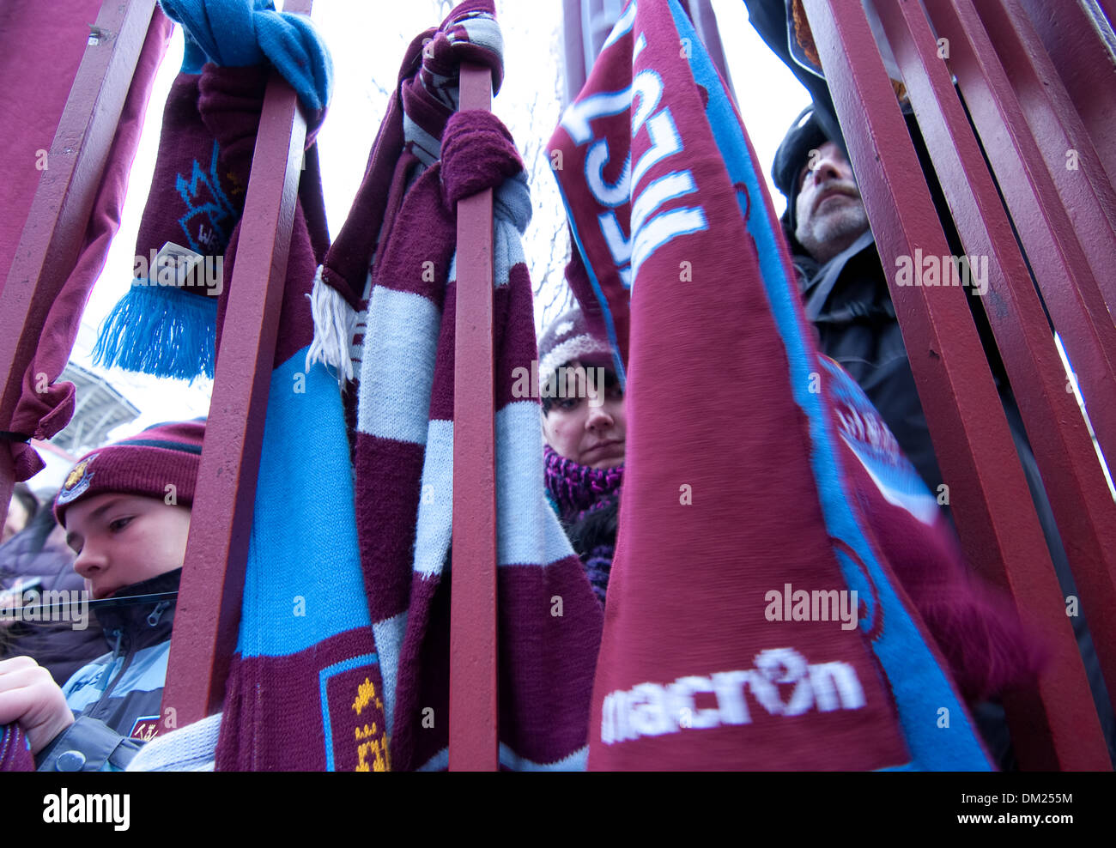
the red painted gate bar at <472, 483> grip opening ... 1.1 inches.
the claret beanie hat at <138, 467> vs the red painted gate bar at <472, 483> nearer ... The red painted gate bar.
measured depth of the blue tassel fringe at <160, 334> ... 25.7 inches.
